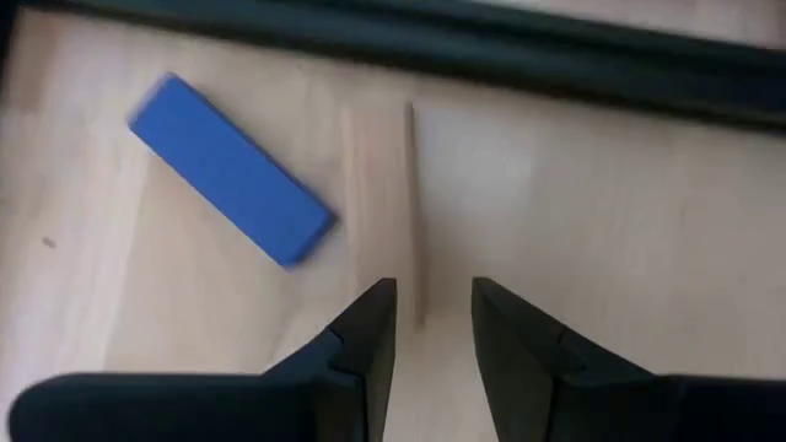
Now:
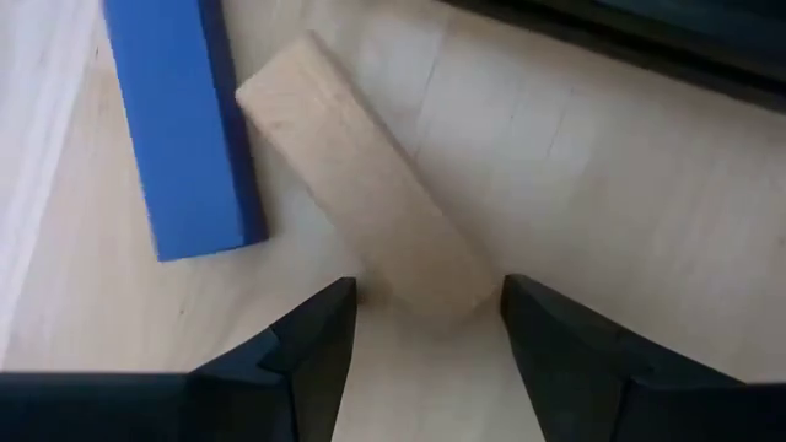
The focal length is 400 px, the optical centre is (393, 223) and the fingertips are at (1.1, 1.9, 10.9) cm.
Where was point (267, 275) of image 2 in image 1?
[305, 293]
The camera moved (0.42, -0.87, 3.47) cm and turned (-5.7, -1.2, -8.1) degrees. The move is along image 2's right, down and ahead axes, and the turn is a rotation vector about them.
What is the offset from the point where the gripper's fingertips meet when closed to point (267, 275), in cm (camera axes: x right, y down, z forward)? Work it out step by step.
Match in image 1: (305, 293)
Lens distortion: small
Corrected for the turn = (305, 293) rotated by (5.7, 1.2, 8.1) degrees = (309, 240)
Disparity in x = 309 - 267 = 42 px
Pixels from centre = 309 - 393 = -84 px
Depth = (focal length * move right - pixels from centre * move ahead) / disparity = (400 * 0.42 - (-84) * 3.47) / 42 = (168 - (-291.48)) / 42 = 459.48 / 42 = 10.9 cm
Right of the camera = (x - centre x) * depth / focal length = (267 - 393) * 10.9 / 400 = -3.4 cm
Down from the camera = (y - centre y) * depth / focal length = (275 - 223) * 10.9 / 400 = 1.4 cm
Offset = (right, down, depth) - fingertips = (-3.4, 1.4, 10.9) - (1.1, 1.9, 10.9) = (-4.5, -0.5, 0.0) cm
Between the fingers? maybe
